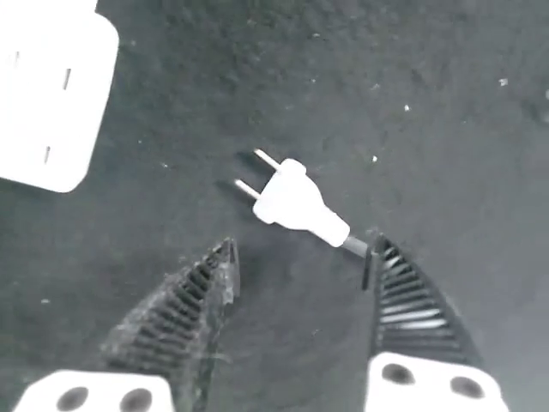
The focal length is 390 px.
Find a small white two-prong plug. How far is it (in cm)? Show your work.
Location: (290, 202)
Edge pixels: (281, 225), (310, 179)
Apparent span = sqrt((310 - 281)^2 + (225 - 179)^2) = 54 px
True span: about 2.2 cm
Depth = focal length * true span / apparent span = 390 * 2.2 / 54 = 15.9 cm
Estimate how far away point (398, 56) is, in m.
0.141
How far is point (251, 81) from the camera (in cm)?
13.1
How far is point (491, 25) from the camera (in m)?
0.146
